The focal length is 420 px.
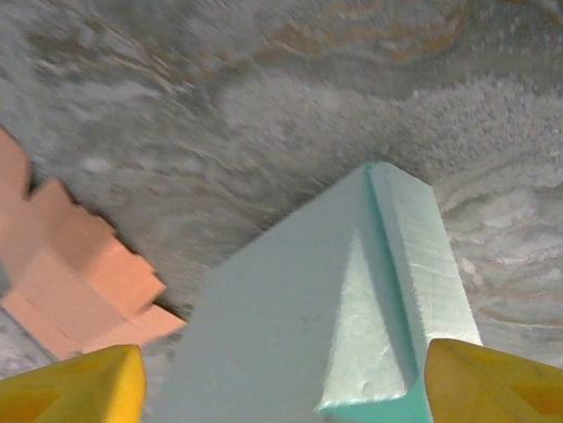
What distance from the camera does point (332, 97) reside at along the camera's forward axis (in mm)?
194

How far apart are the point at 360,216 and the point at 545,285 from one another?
0.323ft

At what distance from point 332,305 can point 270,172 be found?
0.109m

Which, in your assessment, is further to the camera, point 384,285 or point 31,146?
point 31,146

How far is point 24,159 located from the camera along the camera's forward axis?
0.355 m

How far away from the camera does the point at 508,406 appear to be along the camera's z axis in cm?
6.4

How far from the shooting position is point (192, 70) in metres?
0.224

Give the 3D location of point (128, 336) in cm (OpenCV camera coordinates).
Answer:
(-15.2, 12.5, 41.7)

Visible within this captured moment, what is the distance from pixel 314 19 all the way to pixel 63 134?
0.224m

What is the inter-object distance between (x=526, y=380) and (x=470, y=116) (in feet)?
0.408

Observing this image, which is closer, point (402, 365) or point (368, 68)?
point (402, 365)

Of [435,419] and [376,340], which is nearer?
[435,419]

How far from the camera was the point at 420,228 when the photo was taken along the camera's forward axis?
0.176 metres

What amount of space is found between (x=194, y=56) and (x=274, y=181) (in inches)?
3.14

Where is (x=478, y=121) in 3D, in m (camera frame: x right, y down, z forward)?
(0.081, -0.037, 0.169)

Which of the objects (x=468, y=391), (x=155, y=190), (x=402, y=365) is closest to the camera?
(x=468, y=391)

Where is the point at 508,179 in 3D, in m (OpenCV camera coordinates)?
(0.096, -0.014, 0.175)

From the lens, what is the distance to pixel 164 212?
30.2 cm

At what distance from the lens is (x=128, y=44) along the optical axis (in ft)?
0.776

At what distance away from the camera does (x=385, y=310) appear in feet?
0.482

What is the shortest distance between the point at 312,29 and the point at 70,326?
41.5cm

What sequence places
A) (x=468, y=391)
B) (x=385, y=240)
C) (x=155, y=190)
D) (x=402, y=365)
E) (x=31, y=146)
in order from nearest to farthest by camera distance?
(x=468, y=391)
(x=402, y=365)
(x=385, y=240)
(x=155, y=190)
(x=31, y=146)

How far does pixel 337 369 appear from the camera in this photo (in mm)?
126
